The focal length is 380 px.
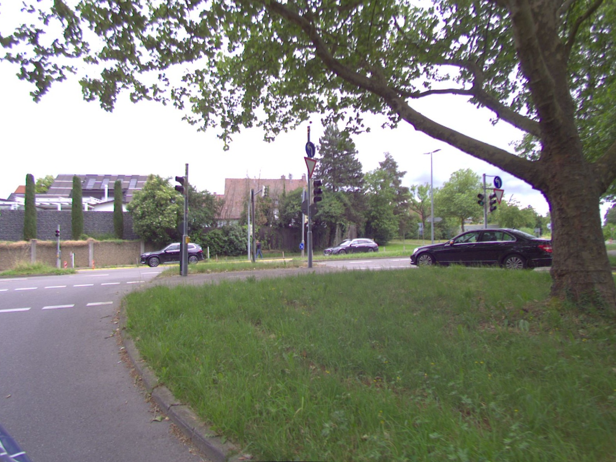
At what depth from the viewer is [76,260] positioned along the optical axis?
31200 mm

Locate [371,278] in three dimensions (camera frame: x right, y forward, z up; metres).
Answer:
(1.50, 9.26, -1.10)

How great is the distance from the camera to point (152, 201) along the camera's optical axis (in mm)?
32947

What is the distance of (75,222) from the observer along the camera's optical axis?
32765 mm

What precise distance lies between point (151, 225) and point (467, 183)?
2166 inches

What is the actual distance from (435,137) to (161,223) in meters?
29.6

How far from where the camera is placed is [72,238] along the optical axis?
32.8 metres

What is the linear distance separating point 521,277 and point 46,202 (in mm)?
52706

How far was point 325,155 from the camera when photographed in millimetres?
44422

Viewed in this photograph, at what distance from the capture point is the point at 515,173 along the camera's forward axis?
606cm

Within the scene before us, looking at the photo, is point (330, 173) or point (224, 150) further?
point (330, 173)

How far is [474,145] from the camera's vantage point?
6279 millimetres

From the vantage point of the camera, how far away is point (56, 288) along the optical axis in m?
10.1

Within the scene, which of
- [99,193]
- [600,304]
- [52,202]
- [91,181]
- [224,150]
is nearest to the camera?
[600,304]

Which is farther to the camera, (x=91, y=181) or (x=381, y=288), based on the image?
(x=91, y=181)

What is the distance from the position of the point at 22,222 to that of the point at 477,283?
122ft

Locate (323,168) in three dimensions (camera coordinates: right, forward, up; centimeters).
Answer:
(177, 4504, 715)

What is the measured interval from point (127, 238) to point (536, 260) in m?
33.9

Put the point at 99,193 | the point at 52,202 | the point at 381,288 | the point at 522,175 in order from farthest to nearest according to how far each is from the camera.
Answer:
1. the point at 99,193
2. the point at 52,202
3. the point at 381,288
4. the point at 522,175

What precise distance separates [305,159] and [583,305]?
9.56m

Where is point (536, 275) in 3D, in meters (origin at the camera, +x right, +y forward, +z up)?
(5.11, 8.88, -0.98)

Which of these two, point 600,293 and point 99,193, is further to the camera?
point 99,193

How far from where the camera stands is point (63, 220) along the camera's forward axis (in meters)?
33.6
